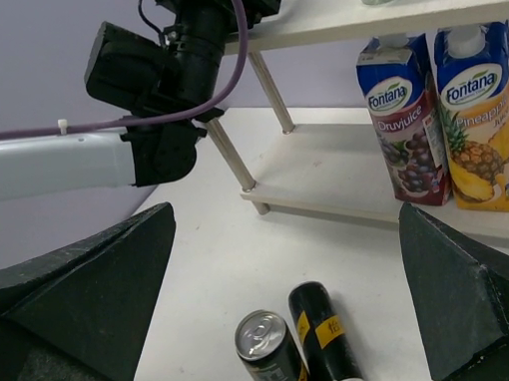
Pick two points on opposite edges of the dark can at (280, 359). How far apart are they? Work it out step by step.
Real size ≈ 5.3 cm
Edges: (250, 374), (298, 352)
Size in the image = sqrt((298 - 250)^2 + (374 - 352)^2) = 53 px
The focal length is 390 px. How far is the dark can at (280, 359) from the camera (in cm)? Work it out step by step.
Depth = focal length * real size / size in the image = 390 * 5.3 / 53 = 39.0 cm
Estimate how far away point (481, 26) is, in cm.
36.3
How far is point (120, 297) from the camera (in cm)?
10.6
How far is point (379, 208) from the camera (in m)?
0.561
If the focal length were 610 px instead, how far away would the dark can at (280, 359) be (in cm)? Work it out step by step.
Depth = focal length * real size / size in the image = 610 * 5.3 / 53 = 61.0 cm
